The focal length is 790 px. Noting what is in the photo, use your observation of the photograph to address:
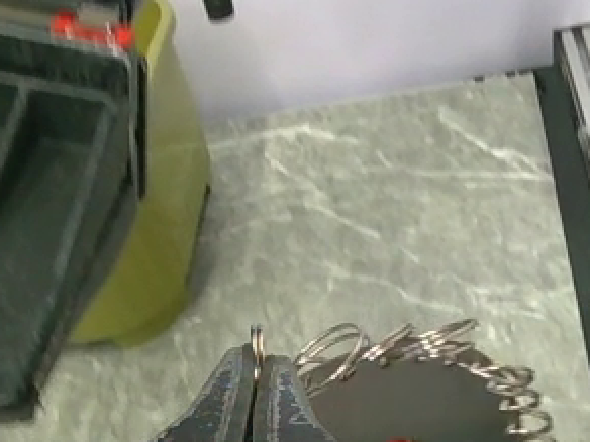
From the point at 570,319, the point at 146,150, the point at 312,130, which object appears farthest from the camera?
the point at 312,130

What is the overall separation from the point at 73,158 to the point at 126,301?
0.388 meters

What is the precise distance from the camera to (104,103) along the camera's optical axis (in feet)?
0.621

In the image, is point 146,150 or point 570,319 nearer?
point 146,150

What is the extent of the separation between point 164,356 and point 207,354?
0.113 feet

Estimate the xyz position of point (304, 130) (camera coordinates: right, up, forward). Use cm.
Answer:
(0.9, 8.5, 75.7)

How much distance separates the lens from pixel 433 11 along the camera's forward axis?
762mm

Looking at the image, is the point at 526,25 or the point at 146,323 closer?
the point at 146,323

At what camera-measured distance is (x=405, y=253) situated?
607 mm

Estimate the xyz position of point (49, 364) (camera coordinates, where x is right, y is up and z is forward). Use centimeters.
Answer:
(-5.1, -3.0, 16.2)

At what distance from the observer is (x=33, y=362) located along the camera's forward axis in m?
0.156

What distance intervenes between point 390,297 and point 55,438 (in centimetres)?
26.4

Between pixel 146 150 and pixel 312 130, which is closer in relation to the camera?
pixel 146 150

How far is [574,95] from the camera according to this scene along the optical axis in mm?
693

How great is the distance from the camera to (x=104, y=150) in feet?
0.607

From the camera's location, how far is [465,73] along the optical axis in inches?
31.62

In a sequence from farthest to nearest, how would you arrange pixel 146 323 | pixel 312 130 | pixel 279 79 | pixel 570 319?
1. pixel 279 79
2. pixel 312 130
3. pixel 146 323
4. pixel 570 319

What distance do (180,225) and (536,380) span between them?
0.281 m

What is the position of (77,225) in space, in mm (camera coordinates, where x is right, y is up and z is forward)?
(-48, -1, 177)

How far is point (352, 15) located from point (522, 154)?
8.82 inches

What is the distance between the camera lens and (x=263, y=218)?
67.8 cm

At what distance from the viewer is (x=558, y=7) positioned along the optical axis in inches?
29.58

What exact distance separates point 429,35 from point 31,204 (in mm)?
651
